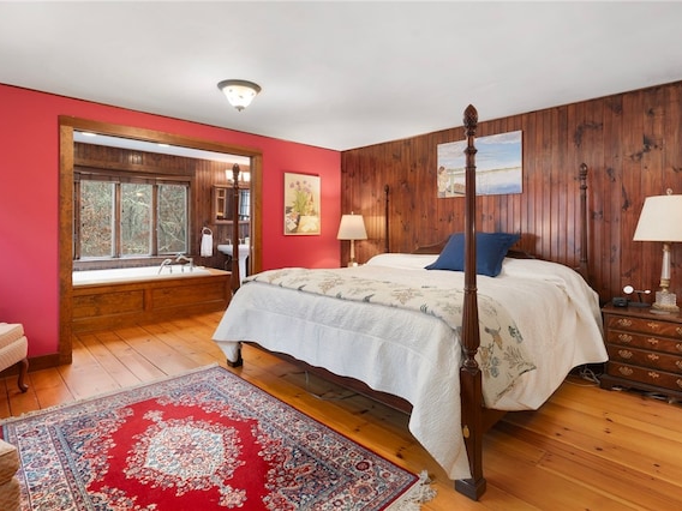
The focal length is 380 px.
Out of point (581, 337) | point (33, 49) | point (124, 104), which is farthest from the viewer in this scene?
point (124, 104)

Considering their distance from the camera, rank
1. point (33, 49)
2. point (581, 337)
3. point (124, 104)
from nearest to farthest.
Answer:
point (33, 49), point (581, 337), point (124, 104)

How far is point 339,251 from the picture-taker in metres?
5.70

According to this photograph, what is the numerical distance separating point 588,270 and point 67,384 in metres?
4.36

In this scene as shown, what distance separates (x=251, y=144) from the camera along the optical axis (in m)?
4.65

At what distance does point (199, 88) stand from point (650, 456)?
3.80 m

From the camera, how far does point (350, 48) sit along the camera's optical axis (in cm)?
242

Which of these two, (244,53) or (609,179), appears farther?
(609,179)

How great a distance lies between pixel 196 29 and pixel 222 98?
1227mm

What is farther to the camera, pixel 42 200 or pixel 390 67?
pixel 42 200

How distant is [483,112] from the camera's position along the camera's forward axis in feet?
12.3

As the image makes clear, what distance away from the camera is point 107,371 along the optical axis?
3136 mm

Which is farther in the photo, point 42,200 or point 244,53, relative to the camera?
point 42,200

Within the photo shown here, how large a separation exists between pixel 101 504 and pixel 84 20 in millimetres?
2439

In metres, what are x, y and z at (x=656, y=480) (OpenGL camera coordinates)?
(1.46, -1.04, -1.81)

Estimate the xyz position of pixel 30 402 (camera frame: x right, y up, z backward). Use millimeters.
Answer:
(-2103, -997, -2562)

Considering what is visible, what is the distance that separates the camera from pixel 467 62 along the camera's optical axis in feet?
8.66

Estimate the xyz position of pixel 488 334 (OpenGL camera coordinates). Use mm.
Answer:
(710, -380, -1868)

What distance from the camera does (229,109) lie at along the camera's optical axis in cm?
371

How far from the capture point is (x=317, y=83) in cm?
300

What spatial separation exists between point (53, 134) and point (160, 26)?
1812mm

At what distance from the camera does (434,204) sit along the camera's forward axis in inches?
178

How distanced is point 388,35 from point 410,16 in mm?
223
